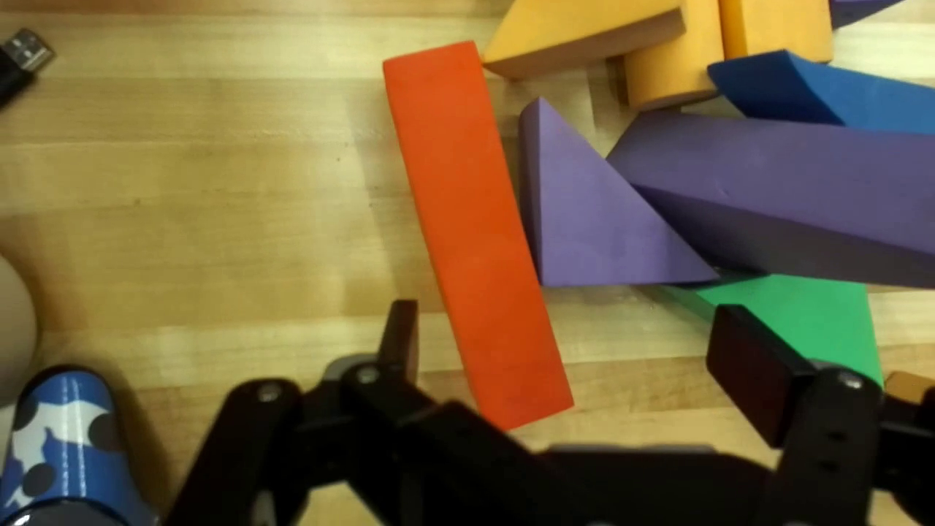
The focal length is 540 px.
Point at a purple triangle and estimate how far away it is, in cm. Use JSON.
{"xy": [600, 212], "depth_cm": 21.0}
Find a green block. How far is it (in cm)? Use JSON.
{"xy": [817, 313], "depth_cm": 22.2}
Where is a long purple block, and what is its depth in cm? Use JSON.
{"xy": [790, 183], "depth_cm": 17.4}
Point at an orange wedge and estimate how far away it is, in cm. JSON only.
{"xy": [577, 33], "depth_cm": 19.0}
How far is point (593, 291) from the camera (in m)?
0.246
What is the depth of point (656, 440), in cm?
25.5
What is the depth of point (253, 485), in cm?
8.3
